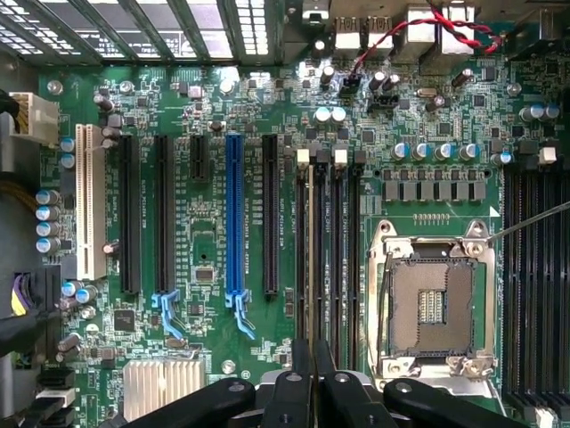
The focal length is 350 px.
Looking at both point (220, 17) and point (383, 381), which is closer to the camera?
point (220, 17)

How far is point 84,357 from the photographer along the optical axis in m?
0.208

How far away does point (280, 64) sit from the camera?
20.7cm

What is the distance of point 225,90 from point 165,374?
170 millimetres

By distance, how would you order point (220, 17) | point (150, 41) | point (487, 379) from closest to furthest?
point (220, 17) → point (150, 41) → point (487, 379)

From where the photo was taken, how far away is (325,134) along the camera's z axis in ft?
0.685

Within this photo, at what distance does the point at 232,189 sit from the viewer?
201 mm

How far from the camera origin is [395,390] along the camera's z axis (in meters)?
0.100

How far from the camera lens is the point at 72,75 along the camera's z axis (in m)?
0.205

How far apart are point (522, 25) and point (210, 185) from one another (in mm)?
198

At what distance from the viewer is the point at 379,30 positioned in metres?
0.192

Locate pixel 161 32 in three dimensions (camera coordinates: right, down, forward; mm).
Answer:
(-61, -92, 172)

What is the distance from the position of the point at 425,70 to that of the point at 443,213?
0.280ft

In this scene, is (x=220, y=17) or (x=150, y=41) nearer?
(x=220, y=17)

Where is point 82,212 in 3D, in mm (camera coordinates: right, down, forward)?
(-112, -3, 193)

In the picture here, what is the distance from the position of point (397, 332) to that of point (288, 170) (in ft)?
0.382

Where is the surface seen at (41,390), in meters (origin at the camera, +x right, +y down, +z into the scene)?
(-0.143, 0.102, 0.204)

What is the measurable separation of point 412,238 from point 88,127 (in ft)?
0.640

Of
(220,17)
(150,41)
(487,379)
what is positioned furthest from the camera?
(487,379)

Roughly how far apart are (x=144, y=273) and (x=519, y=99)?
24.9cm

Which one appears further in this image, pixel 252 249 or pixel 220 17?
pixel 252 249

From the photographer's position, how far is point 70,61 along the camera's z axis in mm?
200

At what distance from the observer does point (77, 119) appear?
0.206 meters
